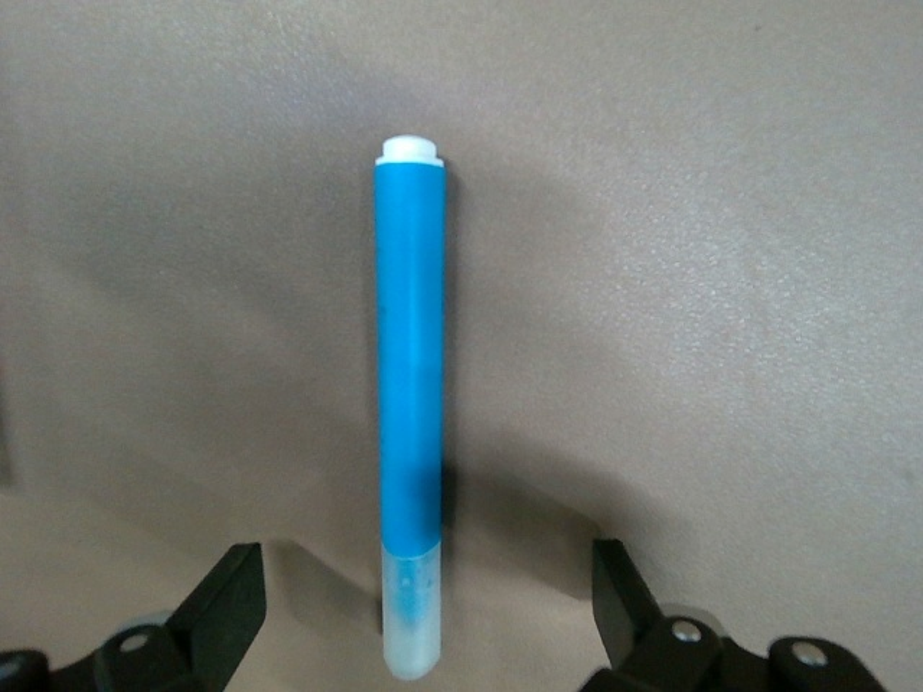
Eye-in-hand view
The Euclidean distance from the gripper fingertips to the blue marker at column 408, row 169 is 108 millimetres.
